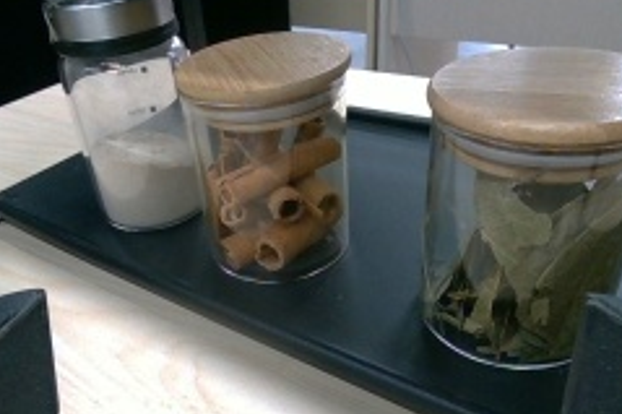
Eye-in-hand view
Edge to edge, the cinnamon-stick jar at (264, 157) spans 0.056m.
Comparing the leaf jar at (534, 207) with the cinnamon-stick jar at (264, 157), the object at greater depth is the cinnamon-stick jar.
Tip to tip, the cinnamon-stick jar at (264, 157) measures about 0.097m.
